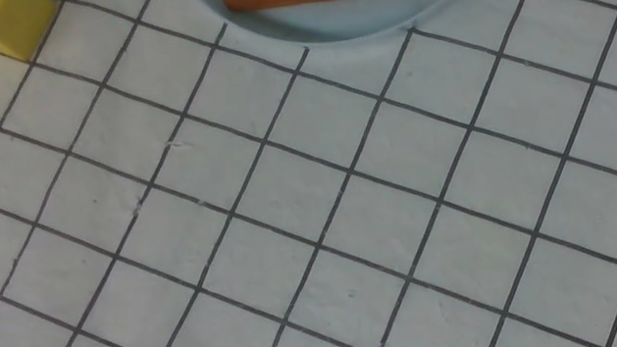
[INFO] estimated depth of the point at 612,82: 42 centimetres
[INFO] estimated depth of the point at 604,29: 43 centimetres
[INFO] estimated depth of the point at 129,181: 48 centimetres
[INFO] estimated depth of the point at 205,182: 46 centimetres
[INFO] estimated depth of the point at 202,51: 49 centimetres
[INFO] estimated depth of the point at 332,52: 47 centimetres
